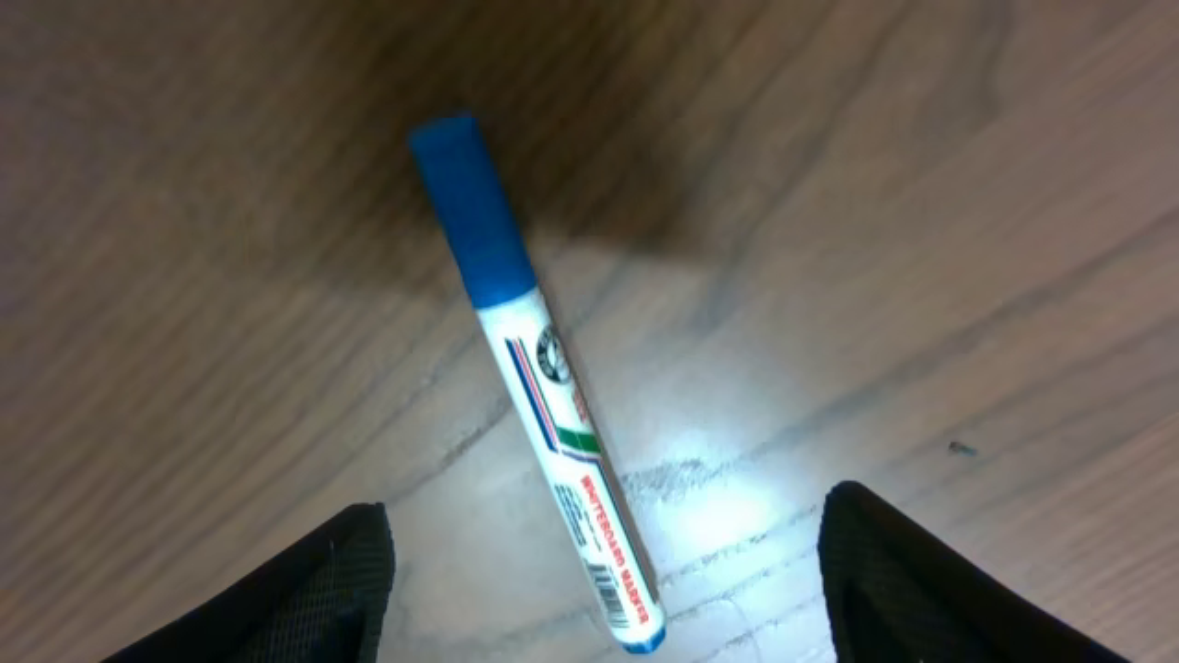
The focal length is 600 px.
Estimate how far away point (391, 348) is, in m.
0.141
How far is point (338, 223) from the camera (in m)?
0.132
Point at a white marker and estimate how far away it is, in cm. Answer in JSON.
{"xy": [455, 166], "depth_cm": 11.7}
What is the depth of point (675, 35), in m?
0.124
